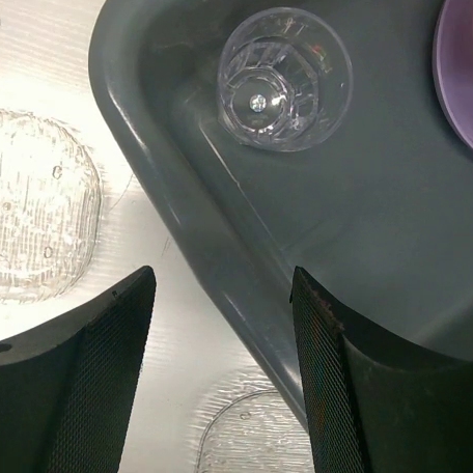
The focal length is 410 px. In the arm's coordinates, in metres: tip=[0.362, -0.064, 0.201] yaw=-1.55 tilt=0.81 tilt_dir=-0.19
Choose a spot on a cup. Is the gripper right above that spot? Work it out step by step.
Cup: at (284, 77)
Going straight down, the gripper lands at: (205, 254)
Gap right in the picture ≈ 0.081 m
Gap up in the picture ≈ 0.119 m
Picture right, in the arm's axes = (cos(yaw), sin(yaw)) = (cos(-1.55), sin(-1.55)) = (0.021, -1.000)
Picture up, in the arm's axes = (-sin(yaw), cos(yaw)) = (1.000, 0.021)
Move = gap right × picture right + gap up × picture up = 0.081 × (0.021, -1.000) + 0.119 × (1.000, 0.021) = (0.121, -0.079) m
Goal = tip + move = (0.362, -0.064) + (0.121, -0.079) = (0.483, -0.143) m
Distance to move = √(0.121² + (-0.079)²) = 0.145 m
Lined up (within 0.02 m)? 0.145 ≥ 0.02, so no
